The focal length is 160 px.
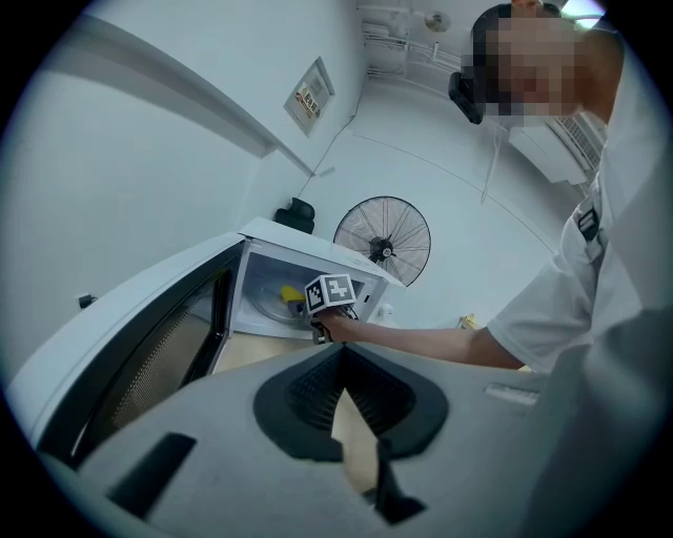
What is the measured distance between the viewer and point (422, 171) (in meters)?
1.427

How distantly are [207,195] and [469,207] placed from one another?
231.3 centimetres

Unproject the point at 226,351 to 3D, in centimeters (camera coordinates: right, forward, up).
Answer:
(-25.2, 28.6, -19.2)

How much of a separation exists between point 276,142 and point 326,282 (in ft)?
4.021

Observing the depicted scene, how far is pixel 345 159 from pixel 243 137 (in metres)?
1.108

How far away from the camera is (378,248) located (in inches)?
46.58

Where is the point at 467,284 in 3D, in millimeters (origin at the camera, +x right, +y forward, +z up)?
(1439, 1500, -206)

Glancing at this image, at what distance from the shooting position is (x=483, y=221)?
53.35 inches

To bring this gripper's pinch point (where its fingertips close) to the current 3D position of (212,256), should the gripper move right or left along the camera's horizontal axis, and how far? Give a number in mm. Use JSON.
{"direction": "left", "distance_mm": 148}

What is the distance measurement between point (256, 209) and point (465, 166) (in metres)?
2.159

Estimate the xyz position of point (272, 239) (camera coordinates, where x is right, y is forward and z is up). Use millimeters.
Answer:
(-138, 313, 56)

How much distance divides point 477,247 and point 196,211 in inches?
98.38

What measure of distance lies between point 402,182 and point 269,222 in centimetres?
153.1

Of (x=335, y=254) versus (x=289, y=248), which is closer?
(x=289, y=248)

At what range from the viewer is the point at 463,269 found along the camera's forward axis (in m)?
1.489

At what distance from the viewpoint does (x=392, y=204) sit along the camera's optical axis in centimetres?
107.3

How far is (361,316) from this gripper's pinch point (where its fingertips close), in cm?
35.2

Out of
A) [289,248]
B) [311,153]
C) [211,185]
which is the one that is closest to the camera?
[289,248]

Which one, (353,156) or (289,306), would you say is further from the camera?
(353,156)

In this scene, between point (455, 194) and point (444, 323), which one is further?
point (444, 323)

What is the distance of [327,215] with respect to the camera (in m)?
1.704

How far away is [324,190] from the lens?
167.0cm

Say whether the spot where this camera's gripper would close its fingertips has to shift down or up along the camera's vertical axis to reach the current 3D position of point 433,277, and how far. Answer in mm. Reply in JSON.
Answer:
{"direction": "down", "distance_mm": 76}

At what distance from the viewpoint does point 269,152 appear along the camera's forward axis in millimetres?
1004

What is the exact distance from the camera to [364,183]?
1574mm

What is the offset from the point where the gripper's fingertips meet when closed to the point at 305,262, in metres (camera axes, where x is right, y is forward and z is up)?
(-0.079, 0.218, 0.062)

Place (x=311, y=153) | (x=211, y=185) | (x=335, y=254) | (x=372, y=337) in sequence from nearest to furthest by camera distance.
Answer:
(x=372, y=337) < (x=335, y=254) < (x=211, y=185) < (x=311, y=153)
